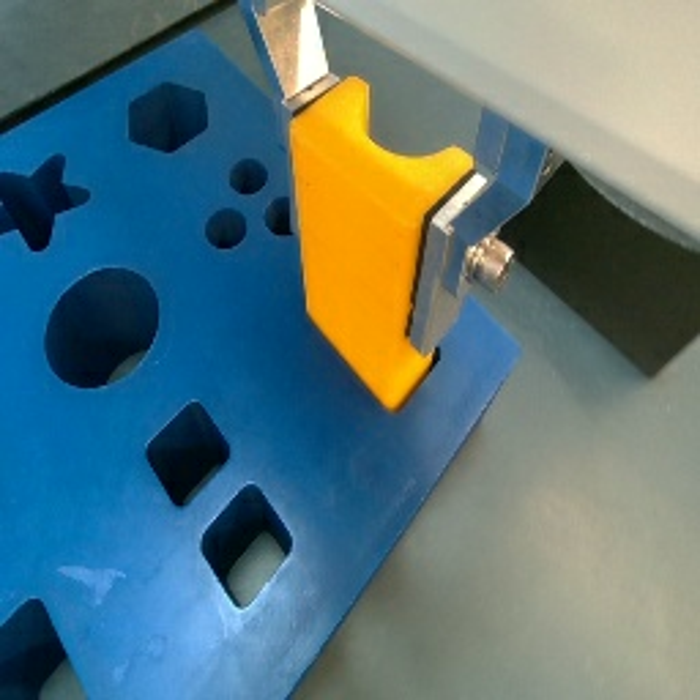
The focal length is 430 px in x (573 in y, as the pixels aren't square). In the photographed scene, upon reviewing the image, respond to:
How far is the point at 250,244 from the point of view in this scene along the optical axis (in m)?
0.18

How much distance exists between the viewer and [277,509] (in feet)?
0.46

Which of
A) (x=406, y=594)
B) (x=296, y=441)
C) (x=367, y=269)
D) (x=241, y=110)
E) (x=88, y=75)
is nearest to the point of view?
(x=367, y=269)

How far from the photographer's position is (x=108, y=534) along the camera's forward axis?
5.19 inches

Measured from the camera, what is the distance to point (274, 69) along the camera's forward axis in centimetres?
11.9

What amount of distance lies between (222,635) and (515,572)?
124 mm

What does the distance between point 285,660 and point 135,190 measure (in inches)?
6.26

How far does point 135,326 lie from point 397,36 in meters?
0.16

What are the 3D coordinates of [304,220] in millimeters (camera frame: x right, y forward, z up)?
(-12, 136, 32)

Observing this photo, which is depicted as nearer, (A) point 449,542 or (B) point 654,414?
(A) point 449,542

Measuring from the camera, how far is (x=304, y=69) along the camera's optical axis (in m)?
0.13

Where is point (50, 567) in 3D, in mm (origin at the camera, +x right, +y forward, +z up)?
(-87, 127, -48)

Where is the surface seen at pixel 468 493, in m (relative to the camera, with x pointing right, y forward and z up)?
(0.058, 0.194, -0.048)

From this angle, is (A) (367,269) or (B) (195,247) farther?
(B) (195,247)

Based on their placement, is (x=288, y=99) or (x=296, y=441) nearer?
(x=288, y=99)

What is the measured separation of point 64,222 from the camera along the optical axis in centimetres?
18.1

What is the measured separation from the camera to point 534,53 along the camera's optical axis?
0.211 ft

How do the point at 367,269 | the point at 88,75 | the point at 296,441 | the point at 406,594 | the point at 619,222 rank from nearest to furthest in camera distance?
the point at 367,269
the point at 296,441
the point at 406,594
the point at 619,222
the point at 88,75

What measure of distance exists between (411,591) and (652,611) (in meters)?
0.10

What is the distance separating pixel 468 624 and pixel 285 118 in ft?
0.52

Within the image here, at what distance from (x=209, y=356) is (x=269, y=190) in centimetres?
7.0

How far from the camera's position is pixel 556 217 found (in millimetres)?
219

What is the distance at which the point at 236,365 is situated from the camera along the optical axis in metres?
0.16
